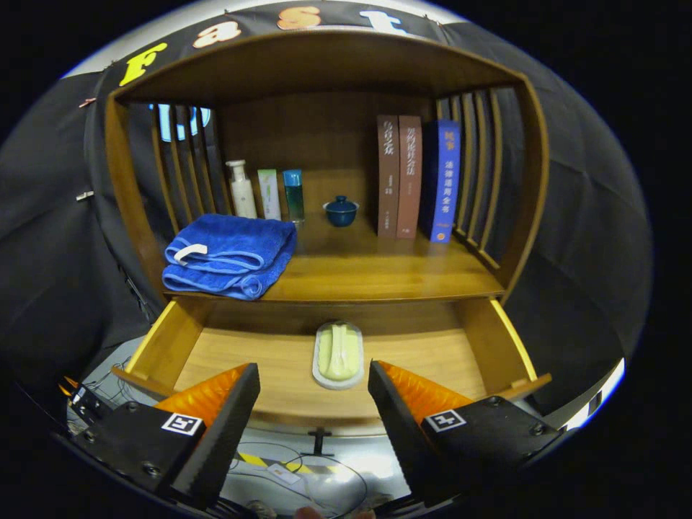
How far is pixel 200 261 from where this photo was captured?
280 mm

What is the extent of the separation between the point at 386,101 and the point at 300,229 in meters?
0.41

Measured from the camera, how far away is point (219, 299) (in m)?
0.28

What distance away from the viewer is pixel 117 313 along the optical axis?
2.464 ft

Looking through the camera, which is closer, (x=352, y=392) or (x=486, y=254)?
(x=352, y=392)

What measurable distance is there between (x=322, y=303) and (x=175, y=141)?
404mm

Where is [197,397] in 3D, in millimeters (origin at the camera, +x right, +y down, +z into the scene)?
(-67, 74, 75)

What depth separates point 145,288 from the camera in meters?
0.95

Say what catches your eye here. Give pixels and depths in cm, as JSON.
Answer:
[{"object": "white oval dish", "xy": [339, 353], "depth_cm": 31.1}, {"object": "worktop", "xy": [381, 277], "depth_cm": 33.3}, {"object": "wooden drawer", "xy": [280, 360], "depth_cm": 32.0}, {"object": "small lidded blue cup", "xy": [341, 211], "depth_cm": 45.1}]

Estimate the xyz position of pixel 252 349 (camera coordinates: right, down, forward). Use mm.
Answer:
(-148, 167, 335)

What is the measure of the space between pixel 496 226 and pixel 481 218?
3.4cm

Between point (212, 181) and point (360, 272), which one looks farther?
point (212, 181)

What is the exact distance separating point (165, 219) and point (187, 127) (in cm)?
72.9

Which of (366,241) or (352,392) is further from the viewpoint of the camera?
(366,241)

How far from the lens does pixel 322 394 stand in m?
0.27

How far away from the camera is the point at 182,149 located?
0.32m

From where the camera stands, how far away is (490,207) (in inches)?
12.72

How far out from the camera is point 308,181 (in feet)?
1.73
